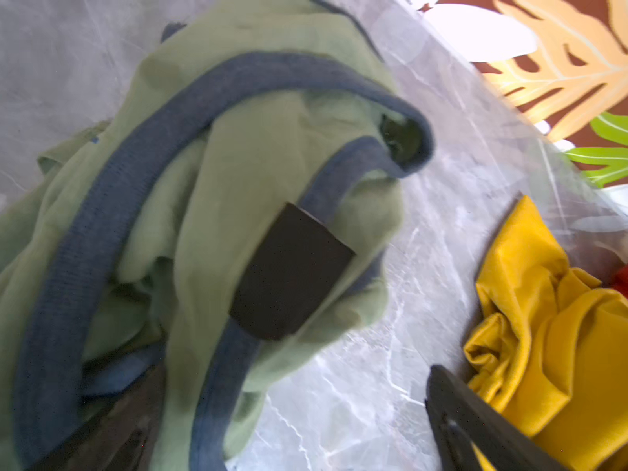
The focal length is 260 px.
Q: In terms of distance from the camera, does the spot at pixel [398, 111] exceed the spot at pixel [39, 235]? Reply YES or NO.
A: YES
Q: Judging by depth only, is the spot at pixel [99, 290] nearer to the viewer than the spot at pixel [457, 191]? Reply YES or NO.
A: YES
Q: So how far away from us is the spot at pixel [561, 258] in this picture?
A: ~30.0cm
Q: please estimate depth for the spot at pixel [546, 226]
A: ~29.7cm
